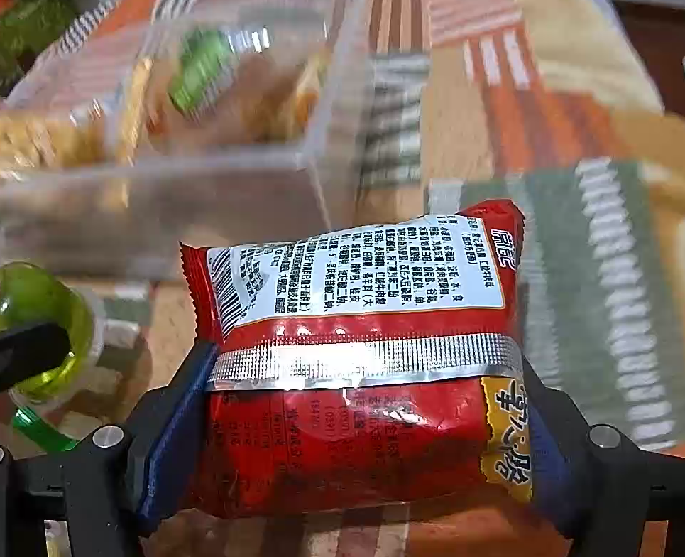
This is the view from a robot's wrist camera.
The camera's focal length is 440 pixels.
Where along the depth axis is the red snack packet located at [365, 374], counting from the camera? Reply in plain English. Depth: 88 mm.
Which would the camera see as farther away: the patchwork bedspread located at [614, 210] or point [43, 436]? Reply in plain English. The more distant is the patchwork bedspread located at [614, 210].
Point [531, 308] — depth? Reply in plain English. Its depth is about 150 mm.
